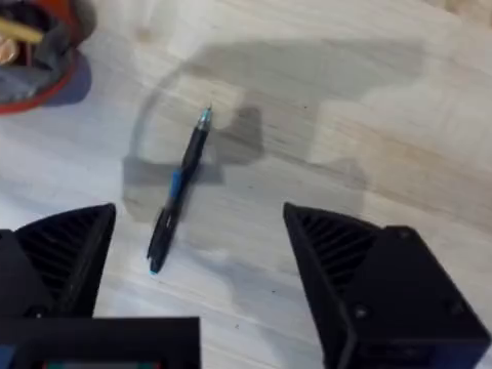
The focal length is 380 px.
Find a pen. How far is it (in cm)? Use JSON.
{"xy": [183, 173], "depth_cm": 29.5}
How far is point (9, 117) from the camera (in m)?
0.301
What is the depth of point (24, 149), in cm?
30.7
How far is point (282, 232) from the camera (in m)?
0.310
